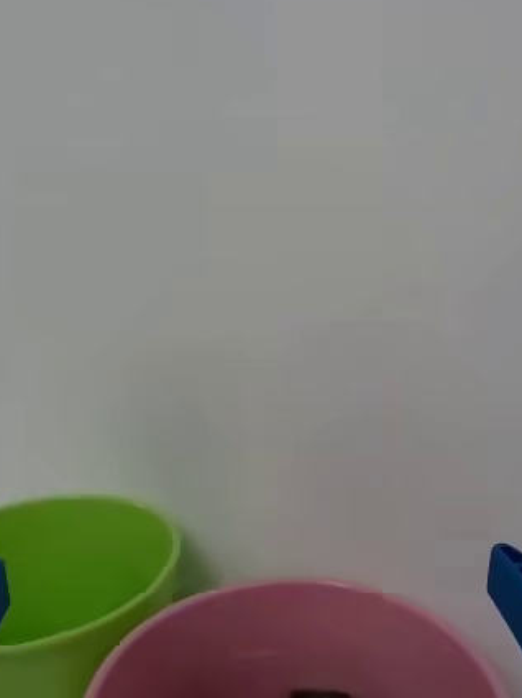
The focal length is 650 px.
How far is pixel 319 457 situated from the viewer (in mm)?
332

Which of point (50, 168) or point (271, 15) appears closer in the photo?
point (271, 15)

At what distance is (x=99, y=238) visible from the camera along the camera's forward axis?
408 mm

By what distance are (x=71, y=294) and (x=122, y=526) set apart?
16.0cm

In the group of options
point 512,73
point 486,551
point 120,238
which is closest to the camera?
point 512,73

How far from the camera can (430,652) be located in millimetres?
289

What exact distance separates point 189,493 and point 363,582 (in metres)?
0.126

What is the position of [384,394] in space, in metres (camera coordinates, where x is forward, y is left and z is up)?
(0.300, -0.057, -0.022)

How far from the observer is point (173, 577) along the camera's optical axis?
340mm

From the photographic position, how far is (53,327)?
45.9 centimetres

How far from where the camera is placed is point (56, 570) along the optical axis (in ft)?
1.410

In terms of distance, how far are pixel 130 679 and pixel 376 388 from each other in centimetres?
17.3

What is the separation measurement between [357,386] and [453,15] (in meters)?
0.158

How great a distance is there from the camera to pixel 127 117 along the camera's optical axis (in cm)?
37.2

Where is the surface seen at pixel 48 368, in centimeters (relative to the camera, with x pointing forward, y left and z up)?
(47.6, 15.8, -1.5)

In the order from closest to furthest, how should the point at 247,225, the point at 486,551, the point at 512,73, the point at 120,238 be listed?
the point at 512,73
the point at 486,551
the point at 247,225
the point at 120,238

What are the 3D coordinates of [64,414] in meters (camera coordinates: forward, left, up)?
(0.474, 0.146, -0.049)

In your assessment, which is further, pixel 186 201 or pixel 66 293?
pixel 66 293

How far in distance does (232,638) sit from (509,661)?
0.133 m

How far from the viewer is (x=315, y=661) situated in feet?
1.068

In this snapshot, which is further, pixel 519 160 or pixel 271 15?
pixel 271 15

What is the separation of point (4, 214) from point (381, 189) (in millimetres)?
305

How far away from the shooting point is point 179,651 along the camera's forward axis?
304 mm
